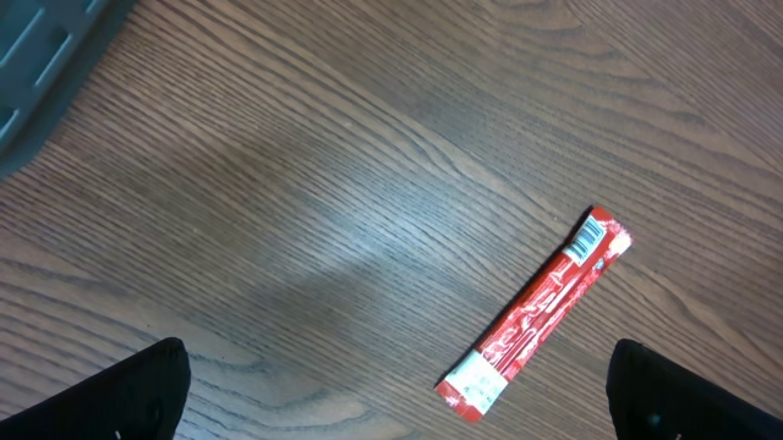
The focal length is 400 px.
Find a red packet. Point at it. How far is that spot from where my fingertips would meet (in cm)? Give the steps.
Where the fingertips would meet: at (389, 361), depth ≈ 9.5 cm
Red packet: at (471, 386), depth ≈ 23.4 cm
Ahead = object depth - fingertip depth = 23.4 - 9.5 = 13.9 cm
Right of the fingertips ≈ 4.7 cm
Down from the fingertips ≈ 6.4 cm
Distance = √(ahead² + right² + down²) = √(13.9² + 4.7² + 6.4²) = 16.0 cm
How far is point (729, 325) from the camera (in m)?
0.29
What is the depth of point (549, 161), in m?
0.26
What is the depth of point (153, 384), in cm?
8.2
